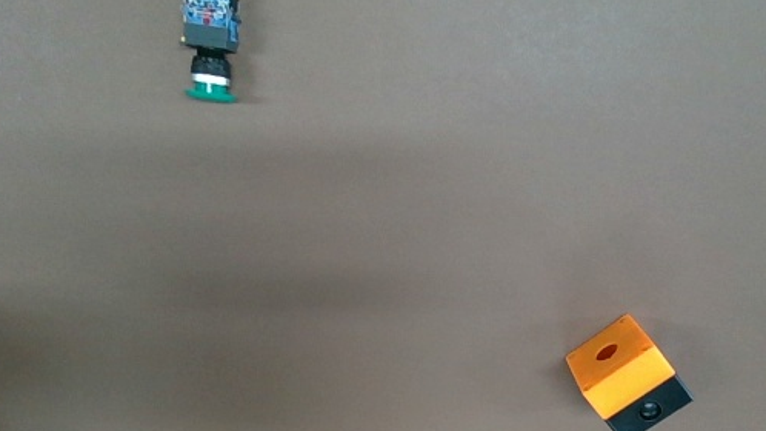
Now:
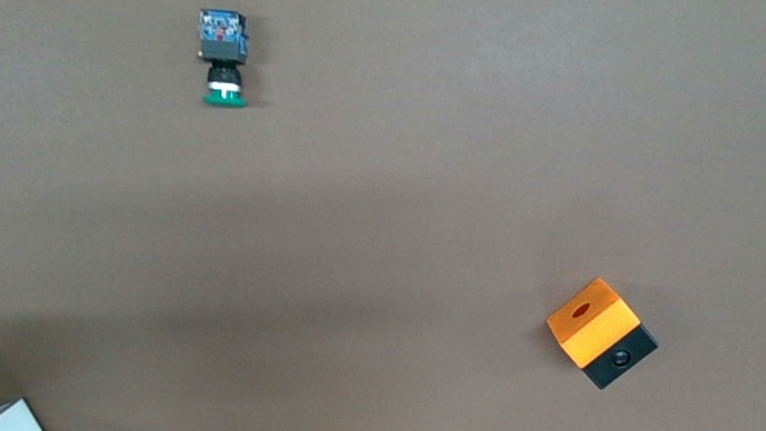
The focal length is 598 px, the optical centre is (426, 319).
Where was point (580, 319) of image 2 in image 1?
[606, 363]
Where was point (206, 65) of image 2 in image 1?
[190, 52]
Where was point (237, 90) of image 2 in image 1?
[225, 83]
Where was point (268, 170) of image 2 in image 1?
[259, 176]
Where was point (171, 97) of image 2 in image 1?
[150, 88]
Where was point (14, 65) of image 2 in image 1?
out of view
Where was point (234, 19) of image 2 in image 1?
[224, 0]
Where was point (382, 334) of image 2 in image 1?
[381, 364]
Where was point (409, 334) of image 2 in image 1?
[411, 365]
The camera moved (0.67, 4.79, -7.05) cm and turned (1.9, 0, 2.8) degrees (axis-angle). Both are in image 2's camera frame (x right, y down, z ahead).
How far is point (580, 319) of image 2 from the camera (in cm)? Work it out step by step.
Same point in image 1: (606, 363)
Lens distortion: small
Corrected for the turn = (606, 363) rotated by (-1.9, 0, -2.8) degrees = (609, 374)
Shift in y = 374 − 319 = 55 px
Pixels from centre = 374 − 319 = 55 px
Depth = (focal length × move down − pixels from centre × move ahead) / shift = (598 × 4.79 − 55 × (-7.05)) / 55 = (2864.42 − (-387.75)) / 55 = 3252.17 / 55 = 59.1 cm
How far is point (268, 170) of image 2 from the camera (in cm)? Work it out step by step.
Same point in image 1: (259, 176)
Lens distortion: small
Corrected for the turn = (259, 176) rotated by (-1.9, 0, -2.8) degrees = (254, 205)
Shift in y = 205 − 170 = 35 px
Pixels from centre = 205 − 319 = -114 px
Depth = (focal length × move down − pixels from centre × move ahead) / shift = (598 × 4.79 − (-114) × (-7.05)) / 35 = (2864.42 − 803.7) / 35 = 2060.72 / 35 = 58.9 cm
